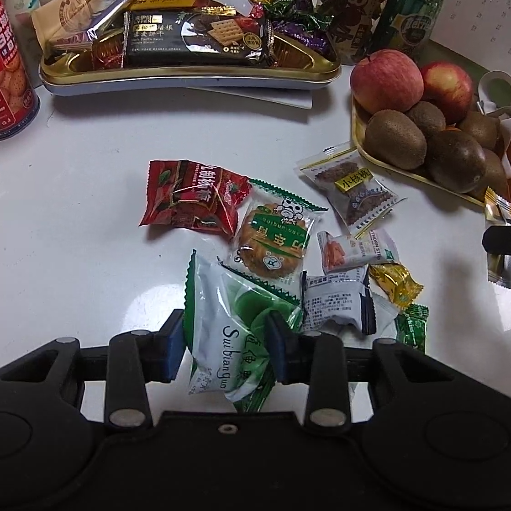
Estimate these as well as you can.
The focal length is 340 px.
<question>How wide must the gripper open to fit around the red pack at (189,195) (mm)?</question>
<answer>50 mm.</answer>
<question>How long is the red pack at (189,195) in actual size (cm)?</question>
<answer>7.1 cm.</answer>
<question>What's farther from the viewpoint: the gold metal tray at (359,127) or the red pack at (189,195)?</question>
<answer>The gold metal tray.</answer>
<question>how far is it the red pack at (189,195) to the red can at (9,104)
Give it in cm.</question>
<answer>20.8 cm.</answer>
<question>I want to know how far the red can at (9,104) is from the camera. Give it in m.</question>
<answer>0.258 m.</answer>
